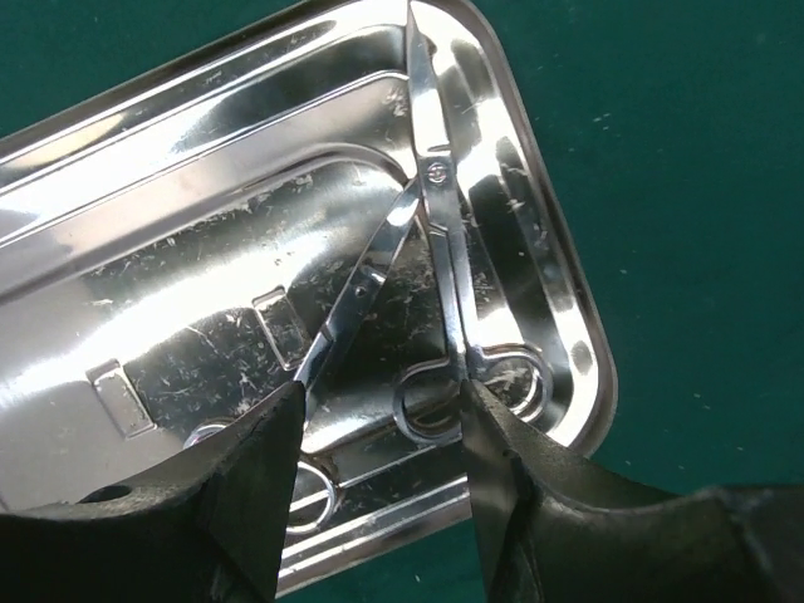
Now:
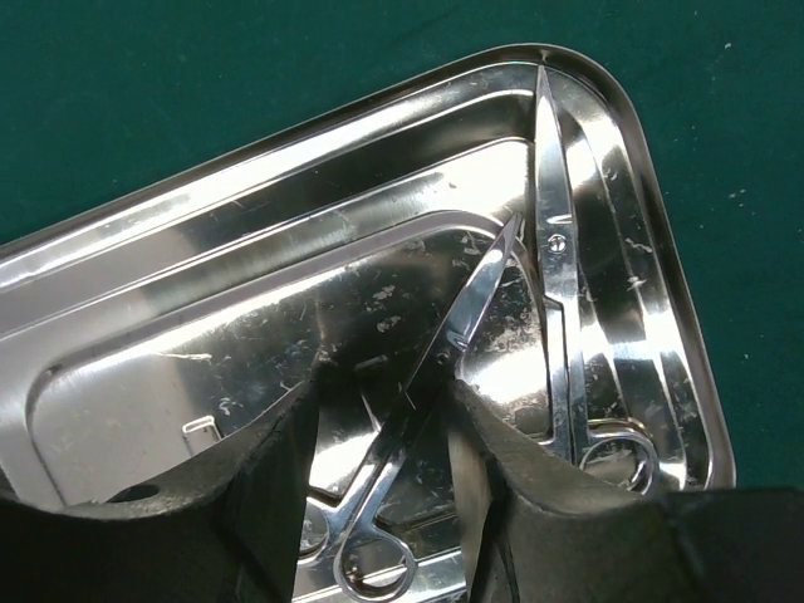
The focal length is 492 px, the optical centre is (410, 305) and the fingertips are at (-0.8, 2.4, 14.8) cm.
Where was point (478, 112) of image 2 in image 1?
[352, 47]
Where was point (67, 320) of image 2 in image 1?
out of view
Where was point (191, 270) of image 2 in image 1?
[78, 218]
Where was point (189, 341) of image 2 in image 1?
[87, 287]
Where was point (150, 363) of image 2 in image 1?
[48, 312]
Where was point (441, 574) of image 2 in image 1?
[357, 500]
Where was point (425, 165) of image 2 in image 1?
[305, 101]
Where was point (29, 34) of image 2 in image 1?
out of view
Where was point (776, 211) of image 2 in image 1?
[638, 133]
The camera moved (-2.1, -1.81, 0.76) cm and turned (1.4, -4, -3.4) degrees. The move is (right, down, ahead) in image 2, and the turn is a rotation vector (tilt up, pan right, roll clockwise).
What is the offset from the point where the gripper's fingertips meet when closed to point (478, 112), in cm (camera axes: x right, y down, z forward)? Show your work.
Match in image 1: (352, 47)
Lens distortion: small
Without the rotation = (352, 47) rotated by (-1.4, 4, 3.4) degrees = (402, 61)
Shift in x = 402 - 478 = -76 px
Pixels from centre = 402 - 410 = -8 px
Depth = (focal length * move right - pixels from centre * move ahead) / shift = (492 * (-2.1) - (-8) * 0.76) / (-76) = (-1033.2 - (-6.08)) / (-76) = -1027.12 / (-76) = 13.5 cm
Right of the camera = (x - centre x) * depth / focal length = (478 - 410) * 13.5 / 492 = 1.9 cm
Down from the camera = (y - centre y) * depth / focal length = (112 - 305) * 13.5 / 492 = -5.3 cm
Offset = (right, down, depth) - fingertips = (1.9, -5.3, 13.5) - (-0.8, 2.4, 14.8) = (2.7, -7.7, -1.3) cm
Would the fingertips close on that exact spot? no
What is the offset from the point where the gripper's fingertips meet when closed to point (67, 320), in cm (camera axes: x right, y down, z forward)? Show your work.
Match in image 1: out of view, so can't triangulate
Depth by eye ~ 14.8 cm
Right of the camera ~ -10.5 cm
Down from the camera ~ 0.5 cm
Offset = (right, down, depth) - fingertips = (-10.5, 0.5, 14.8) - (-0.8, 2.4, 14.8) = (-9.7, -1.9, 0.0) cm
Would the fingertips close on that exact spot? no
